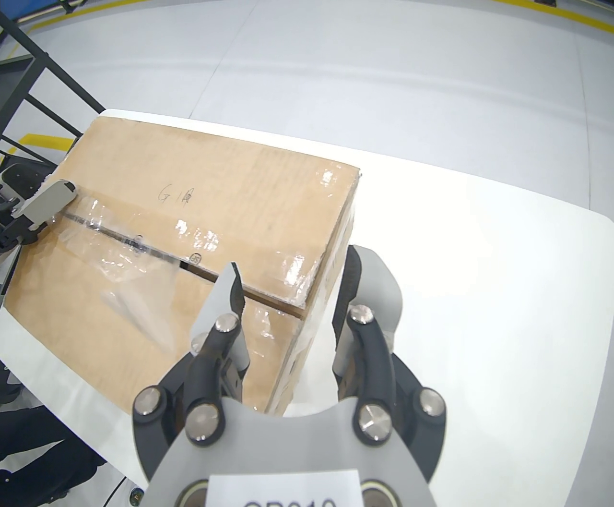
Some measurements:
**Question:** Please compute the straight-line distance between the box at <206, 211> and the point at <451, 404>.
**Answer:** 34.5 cm

**Question:** I'd like the distance from the camera to the point at <451, 404>.
**Answer:** 27.4 cm

**Question:** 200 cm: is the point at <401, 133> farther than that from the camera? (Y/N)
**Answer:** N

**Question:** How far back from the lens is the box at <206, 211>?
**Answer:** 17.9 cm

**Question:** Need depth of the point at <168, 249> from the camera.
**Answer:** 17.6 cm

**Question:** depth from camera for the point at <255, 359>
**Answer:** 14.7 cm

